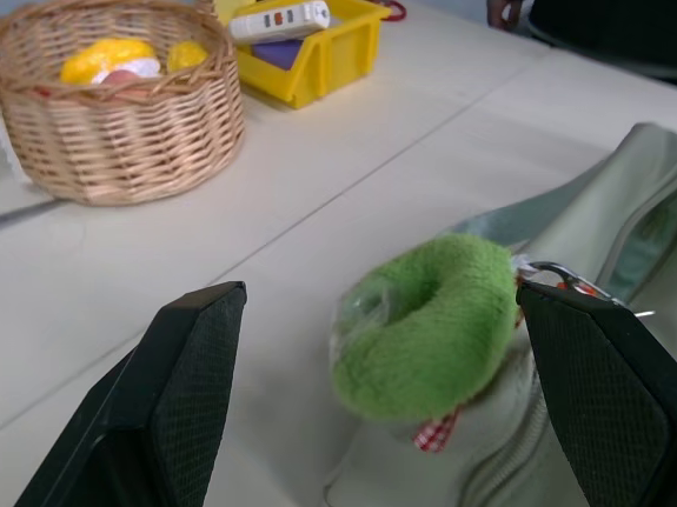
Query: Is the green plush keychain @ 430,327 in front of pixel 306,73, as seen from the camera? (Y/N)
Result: Y
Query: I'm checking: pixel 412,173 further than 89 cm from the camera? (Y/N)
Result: N
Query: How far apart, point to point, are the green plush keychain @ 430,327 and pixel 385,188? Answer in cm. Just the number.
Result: 29.7
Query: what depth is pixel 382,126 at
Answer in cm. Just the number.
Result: 47.0
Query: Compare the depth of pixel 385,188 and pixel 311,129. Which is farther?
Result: pixel 311,129
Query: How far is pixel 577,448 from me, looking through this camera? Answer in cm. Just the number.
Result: 7.7
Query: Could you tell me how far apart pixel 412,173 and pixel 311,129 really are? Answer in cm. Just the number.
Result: 11.4
